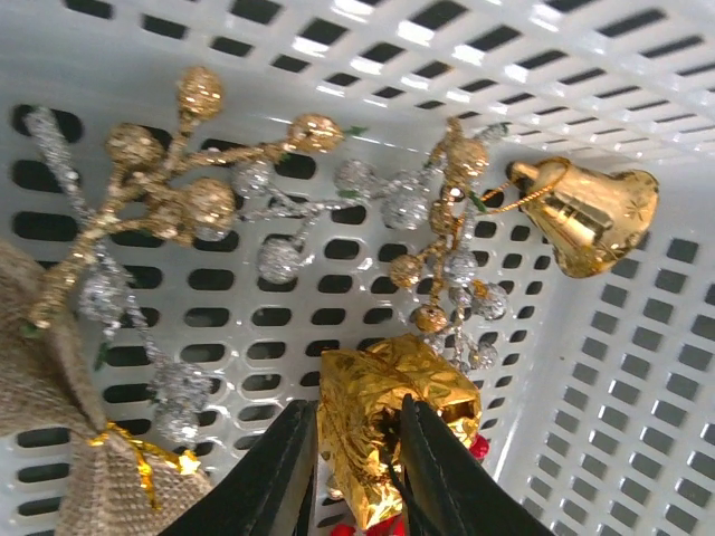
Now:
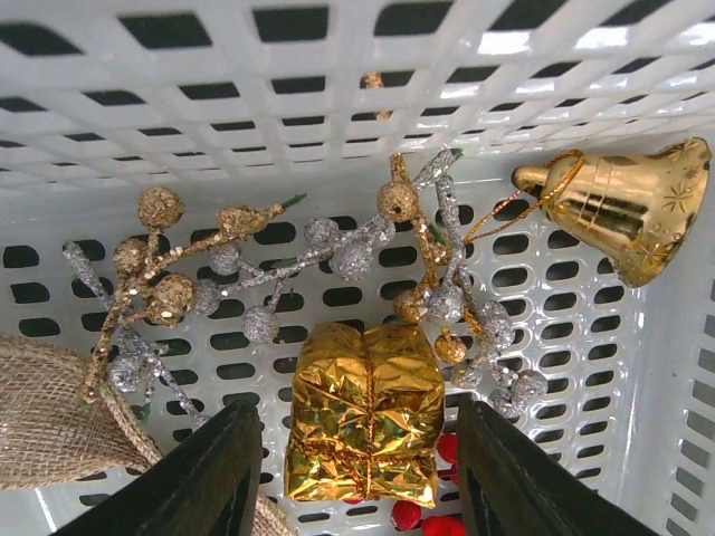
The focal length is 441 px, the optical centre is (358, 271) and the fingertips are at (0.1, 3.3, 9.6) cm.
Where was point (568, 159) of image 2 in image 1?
[554, 163]
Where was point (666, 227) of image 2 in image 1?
[626, 230]
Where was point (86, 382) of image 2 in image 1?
[48, 299]
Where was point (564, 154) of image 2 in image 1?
[551, 159]
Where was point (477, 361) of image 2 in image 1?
[447, 330]
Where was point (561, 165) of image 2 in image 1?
[548, 168]
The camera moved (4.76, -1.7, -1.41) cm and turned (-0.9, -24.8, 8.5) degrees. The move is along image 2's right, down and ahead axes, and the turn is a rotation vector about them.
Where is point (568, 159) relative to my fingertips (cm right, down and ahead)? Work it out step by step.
In image 1: (554, 163)
Lens distortion: small
Without the rotation = (554, 163) rotated by (0.9, 24.8, -8.5) degrees = (832, 58)
Parallax in x = 832 - 568 = 264 px
Pixels from centre = 832 - 358 = 474 px
Depth = (focal length * move right - pixels from centre * move ahead) / parallax = (441 * 4.76 - 474 * (-1.41)) / 264 = (2099.16 - (-668.34)) / 264 = 2767.5 / 264 = 10.5 cm
Right of the camera = (x - centre x) * depth / focal length = (568 - 358) * 10.5 / 441 = 5.0 cm
Down from the camera = (y - centre y) * depth / focal length = (159 - 271) * 10.5 / 441 = -2.7 cm
From the fingertips = (right, down, depth) - fingertips = (5.0, -2.7, 10.5) - (0.1, 3.3, 9.6) = (4.9, -6.0, 0.9) cm
Would the fingertips close on that exact spot? no
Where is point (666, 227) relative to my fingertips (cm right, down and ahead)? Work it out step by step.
In image 1: (626, 230)
Lens distortion: small
Without the rotation = (626, 230) rotated by (0.9, 24.8, -8.5) degrees = (997, 120)
Parallax in x = 997 - 666 = 331 px
Pixels from centre = 997 - 358 = 639 px
Depth = (focal length * move right - pixels from centre * move ahead) / parallax = (441 * 4.76 - 639 * (-1.41)) / 331 = (2099.16 - (-900.99)) / 331 = 3000.15 / 331 = 9.1 cm
Right of the camera = (x - centre x) * depth / focal length = (666 - 358) * 9.1 / 441 = 6.4 cm
Down from the camera = (y - centre y) * depth / focal length = (227 - 271) * 9.1 / 441 = -0.9 cm
From the fingertips = (right, down, depth) - fingertips = (6.4, -0.9, 9.1) - (0.1, 3.3, 9.6) = (6.3, -4.2, -0.5) cm
Would the fingertips close on that exact spot? no
